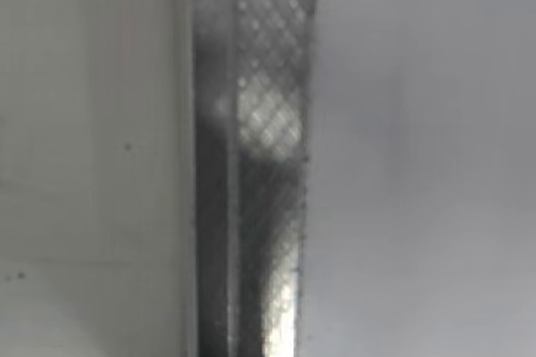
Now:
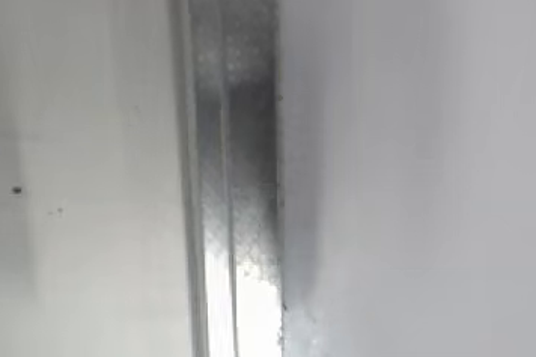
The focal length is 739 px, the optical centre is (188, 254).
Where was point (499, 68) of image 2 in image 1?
out of view
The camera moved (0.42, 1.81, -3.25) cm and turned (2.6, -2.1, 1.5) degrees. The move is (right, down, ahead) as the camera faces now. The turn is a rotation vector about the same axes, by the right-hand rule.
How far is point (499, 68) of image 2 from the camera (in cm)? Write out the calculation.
Match in image 1: out of view, so can't triangulate
Depth by eye ~ 14.8 cm
